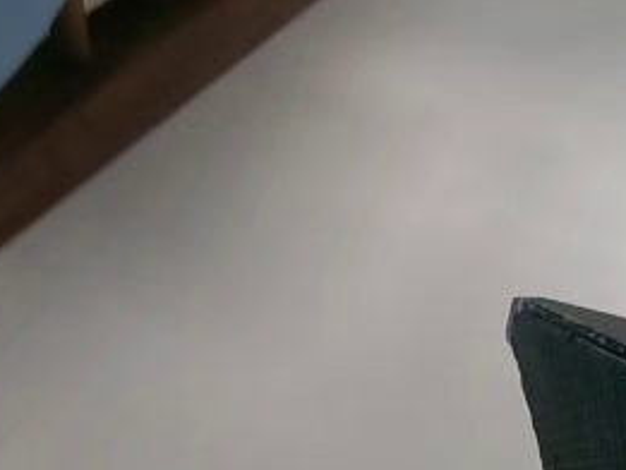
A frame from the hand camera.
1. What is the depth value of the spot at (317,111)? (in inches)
approximately 8.3 in
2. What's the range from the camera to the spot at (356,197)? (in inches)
approximately 7.4 in
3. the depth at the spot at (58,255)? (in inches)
approximately 7.0 in
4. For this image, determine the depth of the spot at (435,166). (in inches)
approximately 7.6 in
